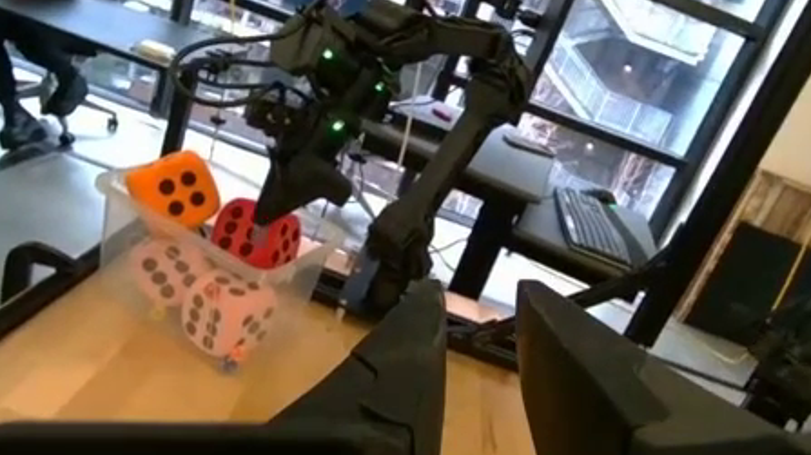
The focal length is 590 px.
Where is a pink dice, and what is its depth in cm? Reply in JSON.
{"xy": [229, 305], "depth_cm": 64.9}
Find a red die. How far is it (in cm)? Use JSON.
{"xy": [265, 252], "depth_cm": 72.2}
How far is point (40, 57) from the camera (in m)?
2.903
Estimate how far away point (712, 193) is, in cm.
70.4
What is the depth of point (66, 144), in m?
3.077
